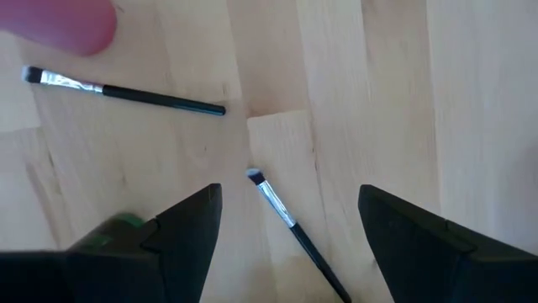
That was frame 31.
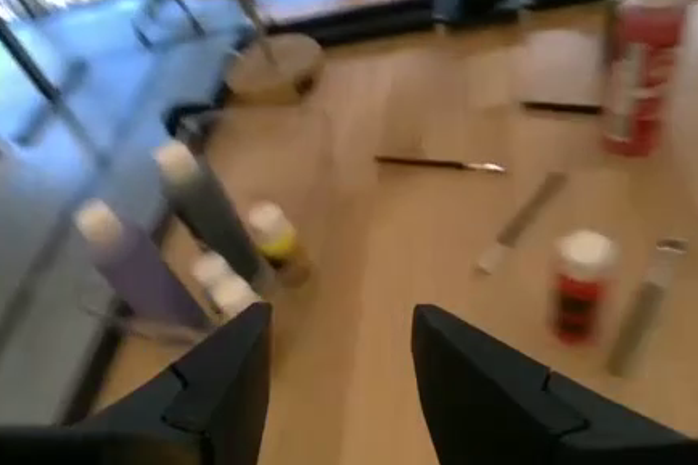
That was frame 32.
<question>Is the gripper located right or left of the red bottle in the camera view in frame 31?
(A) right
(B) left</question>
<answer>A</answer>
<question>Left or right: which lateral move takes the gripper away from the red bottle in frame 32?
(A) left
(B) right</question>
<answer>A</answer>
